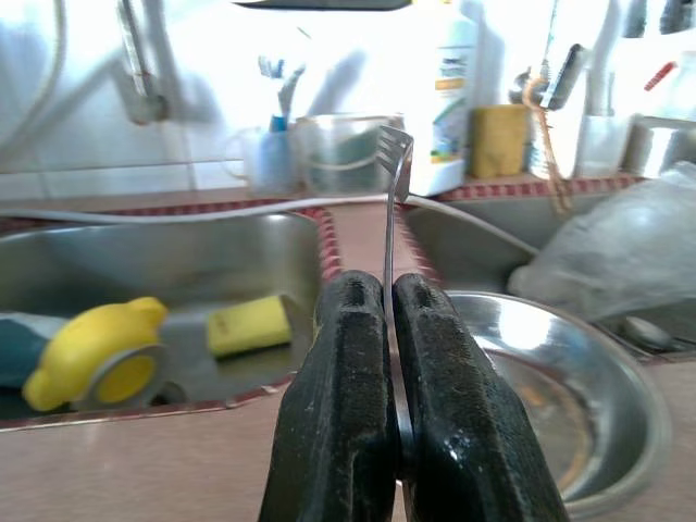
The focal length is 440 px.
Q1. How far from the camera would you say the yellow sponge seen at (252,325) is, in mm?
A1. 530 millimeters.

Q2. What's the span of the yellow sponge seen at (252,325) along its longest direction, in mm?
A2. 94 millimeters.

